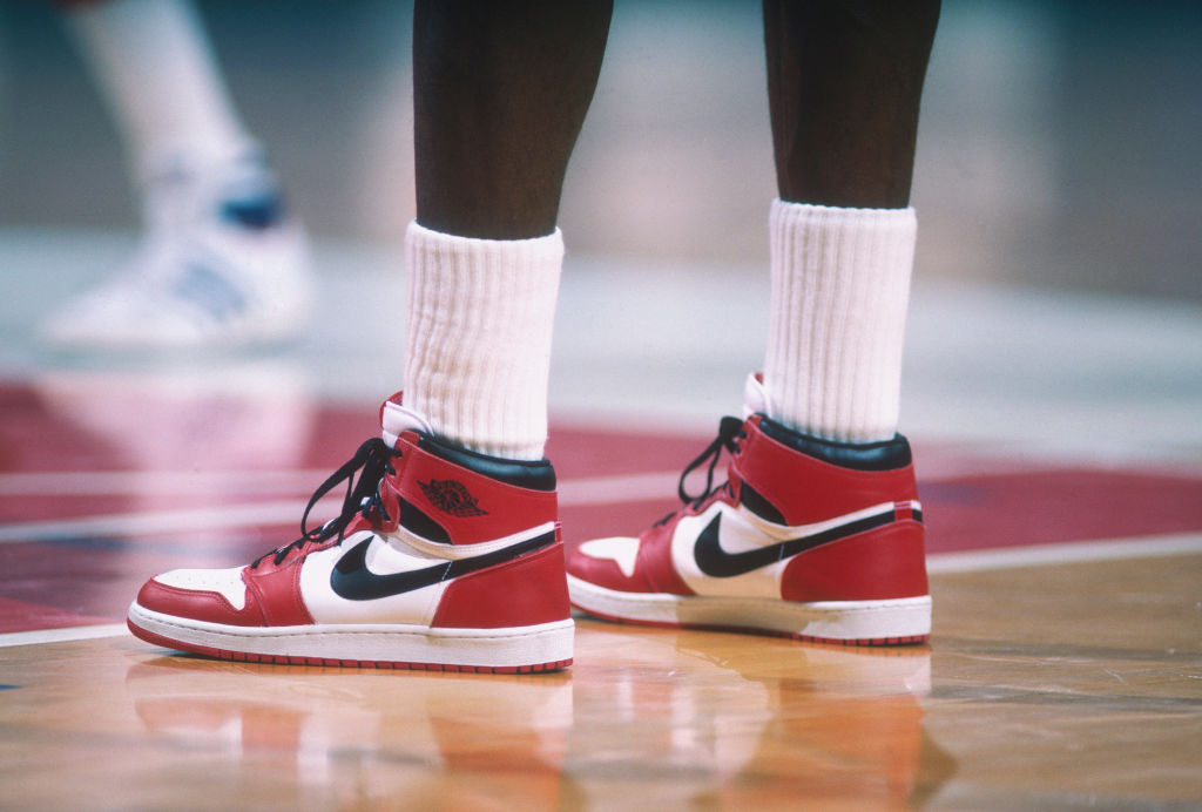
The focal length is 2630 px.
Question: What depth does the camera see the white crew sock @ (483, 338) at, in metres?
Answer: 1.841

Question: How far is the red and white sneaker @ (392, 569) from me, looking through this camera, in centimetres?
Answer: 185.2

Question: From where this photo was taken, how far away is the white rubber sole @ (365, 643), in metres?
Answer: 1.853

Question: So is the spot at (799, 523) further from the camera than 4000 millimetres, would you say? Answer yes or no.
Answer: no

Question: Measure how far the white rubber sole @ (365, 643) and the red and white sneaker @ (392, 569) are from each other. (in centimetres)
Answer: 5.5

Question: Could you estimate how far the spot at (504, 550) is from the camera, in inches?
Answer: 72.6

